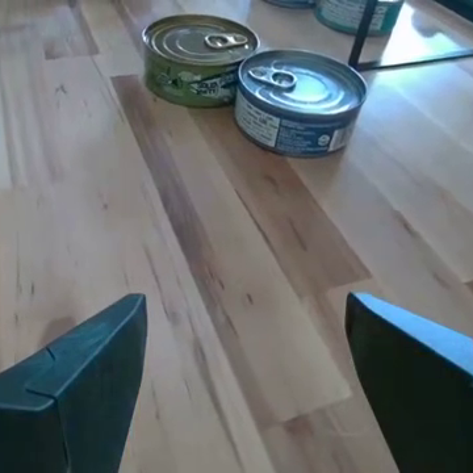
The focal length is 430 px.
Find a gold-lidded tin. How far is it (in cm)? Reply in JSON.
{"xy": [199, 45], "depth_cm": 31.0}
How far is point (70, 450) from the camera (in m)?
0.063
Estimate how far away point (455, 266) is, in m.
0.227
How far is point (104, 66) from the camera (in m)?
0.344
